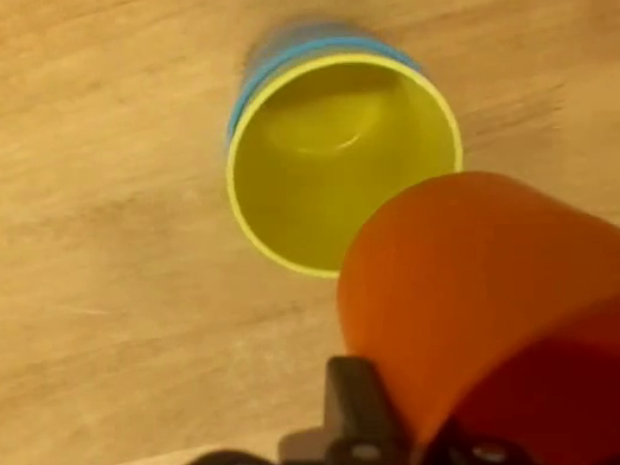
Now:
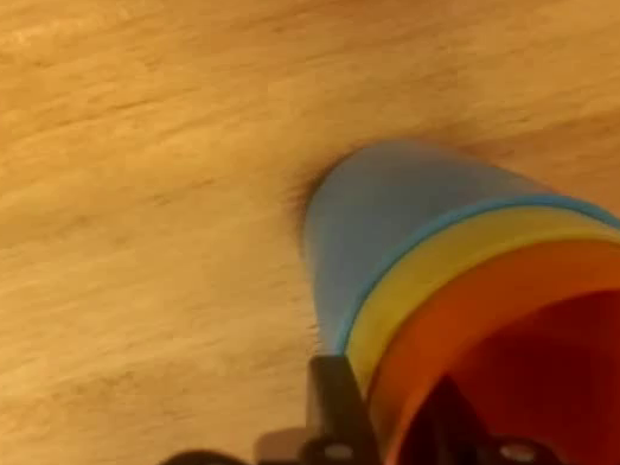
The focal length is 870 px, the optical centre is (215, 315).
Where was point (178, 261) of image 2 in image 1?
[163, 116]
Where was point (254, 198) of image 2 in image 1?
[215, 70]
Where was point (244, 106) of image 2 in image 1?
[204, 2]
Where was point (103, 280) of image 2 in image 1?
[112, 129]
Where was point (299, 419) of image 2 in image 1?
[258, 241]
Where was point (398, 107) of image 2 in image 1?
[315, 3]
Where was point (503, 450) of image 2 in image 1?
on the gripper
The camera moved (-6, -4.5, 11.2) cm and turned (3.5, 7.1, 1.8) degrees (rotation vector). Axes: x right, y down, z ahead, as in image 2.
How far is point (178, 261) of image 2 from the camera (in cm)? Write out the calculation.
Same point in image 1: (163, 116)
Lens distortion: small
Without the rotation = (163, 116) rotated by (-3.5, -7.1, -1.8) degrees = (49, 172)
Parallax in x = 49 - 178 = -129 px
Pixels from centre = 49 - 215 = -166 px
Depth = (focal length * move right - pixels from centre * move ahead) / parallax = (870 * (-6) - (-166) * 11.2) / (-129) = (-5220 - (-1859.2)) / (-129) = -3360.8 / (-129) = 26.1 cm
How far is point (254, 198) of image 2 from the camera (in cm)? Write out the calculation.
Same point in image 1: (215, 70)
Lens distortion: small
Without the rotation = (215, 70) rotated by (-3.5, -7.1, -1.8) degrees = (101, 127)
Parallax in x = 101 - 254 = -153 px
Pixels from centre = 101 - 215 = -114 px
Depth = (focal length * move right - pixels from centre * move ahead) / parallax = (870 * (-6) - (-114) * 11.2) / (-153) = (-5220 - (-1276.8)) / (-153) = -3943.2 / (-153) = 25.8 cm
